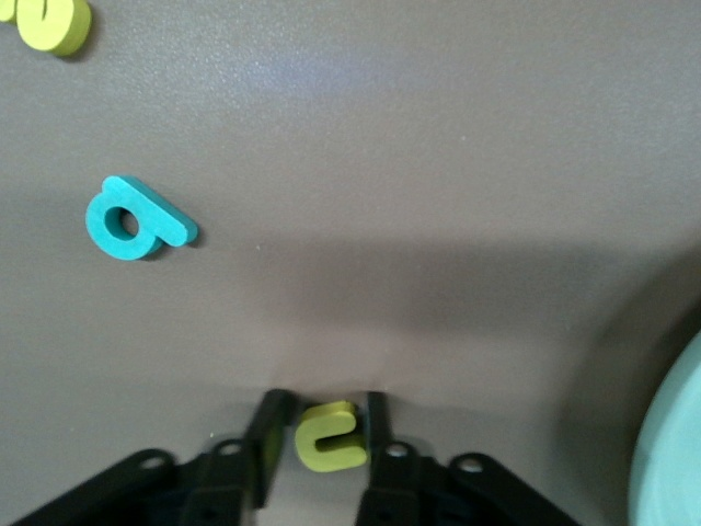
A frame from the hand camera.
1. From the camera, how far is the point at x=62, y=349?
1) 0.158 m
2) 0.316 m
1
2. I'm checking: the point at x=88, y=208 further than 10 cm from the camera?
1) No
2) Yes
2
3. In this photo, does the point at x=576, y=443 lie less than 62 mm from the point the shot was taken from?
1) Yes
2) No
2
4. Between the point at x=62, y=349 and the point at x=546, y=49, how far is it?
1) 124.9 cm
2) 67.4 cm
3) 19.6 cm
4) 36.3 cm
3
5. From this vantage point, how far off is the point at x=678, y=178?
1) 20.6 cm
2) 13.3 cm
2
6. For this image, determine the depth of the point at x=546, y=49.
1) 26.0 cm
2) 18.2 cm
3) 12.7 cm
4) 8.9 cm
3
